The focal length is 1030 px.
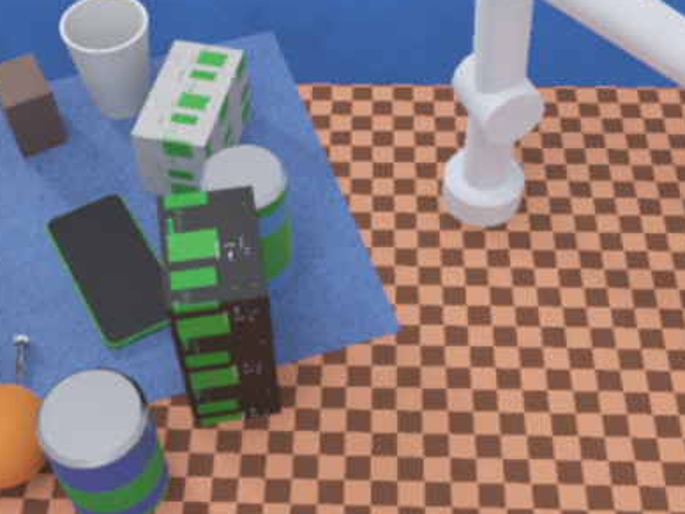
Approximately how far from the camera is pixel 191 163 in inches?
34.55

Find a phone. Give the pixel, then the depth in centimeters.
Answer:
(112, 269), 86.5 centimeters

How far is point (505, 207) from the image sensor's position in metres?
0.883

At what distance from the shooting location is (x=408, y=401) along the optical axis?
80.0 centimetres

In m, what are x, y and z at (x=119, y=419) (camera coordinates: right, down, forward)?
(-0.146, 0.106, 0.669)

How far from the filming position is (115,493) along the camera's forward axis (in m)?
0.690

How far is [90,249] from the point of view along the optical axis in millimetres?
877

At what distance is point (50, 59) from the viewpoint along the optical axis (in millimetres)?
1408

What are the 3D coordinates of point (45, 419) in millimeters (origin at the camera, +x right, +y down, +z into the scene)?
(-195, 106, 669)

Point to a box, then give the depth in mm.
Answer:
[189,115], 877 mm

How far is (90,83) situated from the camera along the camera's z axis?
0.941 metres

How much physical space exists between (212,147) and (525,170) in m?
0.285

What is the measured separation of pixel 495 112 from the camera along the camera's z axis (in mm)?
786
